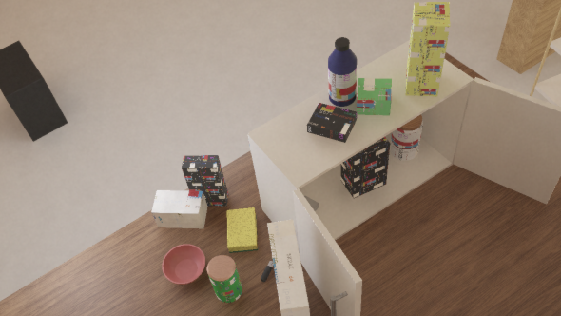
Input: How much more remote from the camera is the point at (1, 249) than the point at (333, 182) in m? Format: JSON
Output: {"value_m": 1.00}
Input: How much more remote from the camera is the box seen at (180, 209) than the point at (316, 118) in m? Format: JSON
Output: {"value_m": 0.19}
Input: How much more remote from the camera is the point at (543, 165) than the point at (345, 266) in m? Format: JSON
Output: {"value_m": 0.32}
Input: Let me know the depth of the point at (456, 132). Report lengths in m. Format: JSON
Output: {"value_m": 1.49}
Input: From where this photo was taken, how far away is the point at (412, 110) in m? Format: JSON
Output: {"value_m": 1.31}
Input: I'm wondering how far the point at (412, 110) is from the point at (543, 165). Report lengths in m. Format: JSON
Output: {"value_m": 0.35}
Input: How far off is the point at (1, 249) from the box seen at (180, 209) in m? Format: JSON
Output: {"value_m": 1.53}
